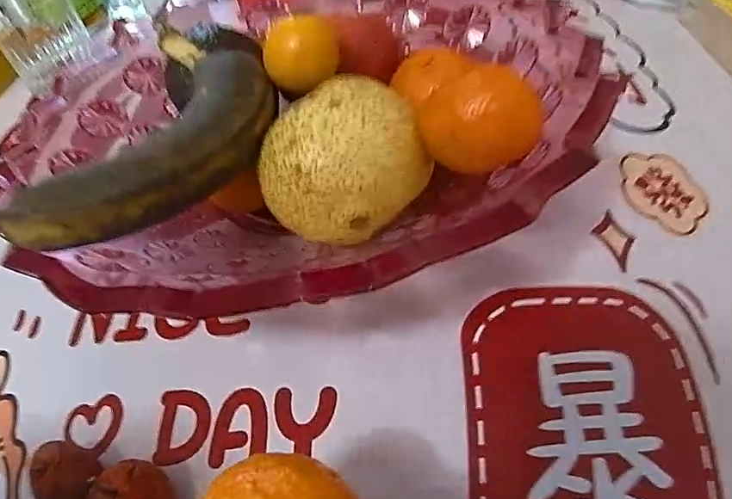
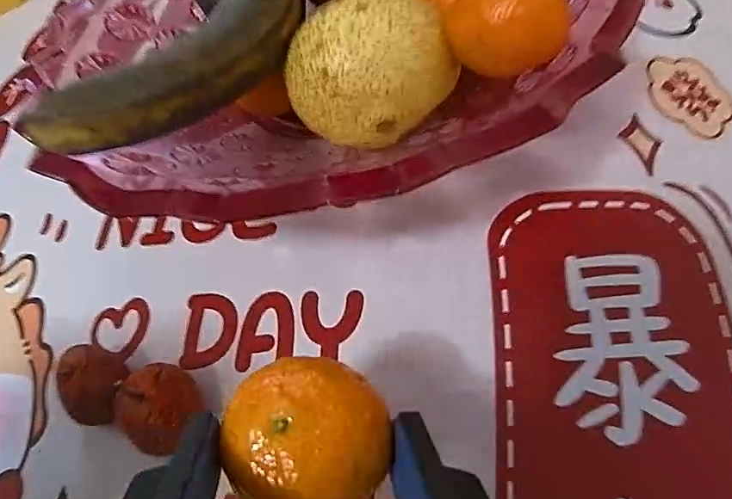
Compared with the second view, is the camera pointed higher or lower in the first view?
higher
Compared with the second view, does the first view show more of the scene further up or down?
up
